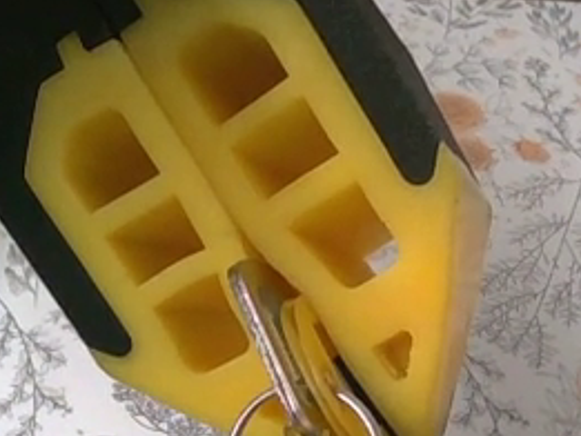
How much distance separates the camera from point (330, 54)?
That's 10.0 cm.

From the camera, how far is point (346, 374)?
Roughly 10.8 cm from the viewpoint.

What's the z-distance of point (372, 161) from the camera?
I'd say 10.1 cm.

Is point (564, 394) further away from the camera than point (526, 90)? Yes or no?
no

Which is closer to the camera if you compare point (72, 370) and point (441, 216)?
That would be point (441, 216).

